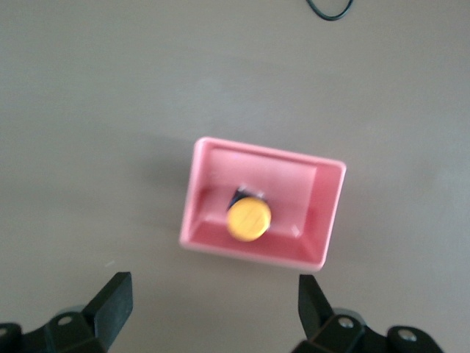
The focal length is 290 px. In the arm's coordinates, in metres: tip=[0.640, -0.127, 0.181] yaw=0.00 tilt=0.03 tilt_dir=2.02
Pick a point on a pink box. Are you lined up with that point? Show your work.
Pink box: at (299, 185)
Where the gripper would land: (228, 213)
Offset right in the image ≈ 0.086 m
Offset up in the image ≈ 0.032 m
Image right, in the arm's axes = (cos(yaw), sin(yaw)) = (cos(0.00), sin(0.00)) = (1.000, 0.000)
Image up, in the arm's axes = (-sin(yaw), cos(yaw)) = (0.000, 1.000)
Move = offset right × image right + offset up × image up = 0.086 × (1.000, 0.000) + 0.032 × (0.000, 1.000) = (0.086, 0.032) m
Target = tip + move = (0.640, -0.127) + (0.086, 0.032) = (0.726, -0.095) m
Length of the move = √(0.086² + 0.032²) = 0.092 m
Lined up (within 0.02 m)? 0.092 ≥ 0.02, so no
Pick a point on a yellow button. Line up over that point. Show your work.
Yellow button: at (248, 217)
Where the gripper would land: (228, 213)
Offset right in the image ≈ 0.021 m
Offset up in the image ≈ 0.014 m
Image right, in the arm's axes = (cos(yaw), sin(yaw)) = (cos(0.00), sin(0.00)) = (1.000, 0.000)
Image up, in the arm's axes = (-sin(yaw), cos(yaw)) = (0.000, 1.000)
Move = offset right × image right + offset up × image up = 0.021 × (1.000, 0.000) + 0.014 × (0.000, 1.000) = (0.021, 0.014) m
Target = tip + move = (0.640, -0.127) + (0.021, 0.014) = (0.661, -0.113) m
Length of the move = √(0.021² + 0.014²) = 0.025 m
Lined up before moving (within 0.02 m)? 0.025 ≥ 0.02, so no
